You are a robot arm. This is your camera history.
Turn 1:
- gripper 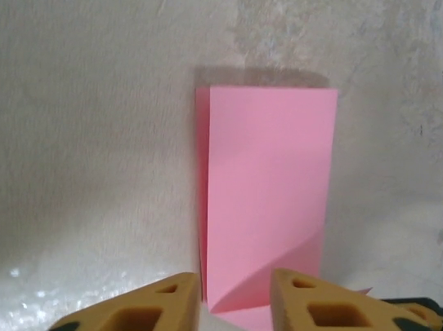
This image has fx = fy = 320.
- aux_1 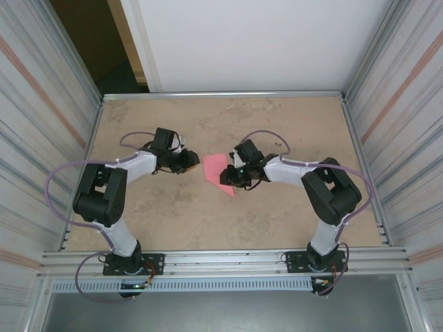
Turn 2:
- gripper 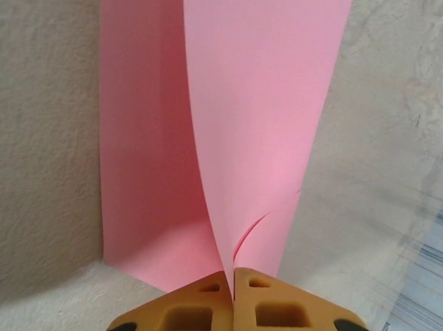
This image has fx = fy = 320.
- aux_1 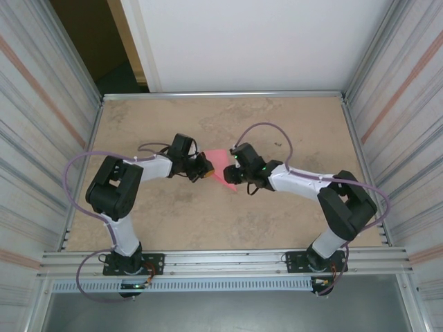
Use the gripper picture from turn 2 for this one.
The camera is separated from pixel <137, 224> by 94 millimetres.
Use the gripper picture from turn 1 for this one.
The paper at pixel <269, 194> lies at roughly 161 millimetres from the camera.
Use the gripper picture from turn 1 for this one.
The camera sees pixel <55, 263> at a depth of 106 millimetres.
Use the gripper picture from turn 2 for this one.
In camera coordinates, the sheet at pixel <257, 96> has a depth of 113 millimetres.
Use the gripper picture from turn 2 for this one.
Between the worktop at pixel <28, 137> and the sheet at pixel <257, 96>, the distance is 72 millimetres.
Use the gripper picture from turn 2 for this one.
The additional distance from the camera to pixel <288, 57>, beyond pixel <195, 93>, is 24 millimetres.
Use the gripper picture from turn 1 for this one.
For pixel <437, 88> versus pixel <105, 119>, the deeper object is pixel <437, 88>.
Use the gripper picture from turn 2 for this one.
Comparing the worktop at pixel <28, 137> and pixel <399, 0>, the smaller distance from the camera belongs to the worktop at pixel <28, 137>.
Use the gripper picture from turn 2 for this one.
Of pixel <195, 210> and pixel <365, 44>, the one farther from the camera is pixel <365, 44>.
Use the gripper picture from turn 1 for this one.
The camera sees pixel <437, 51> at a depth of 299 millimetres.
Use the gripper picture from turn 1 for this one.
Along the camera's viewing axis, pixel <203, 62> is 130 millimetres out.
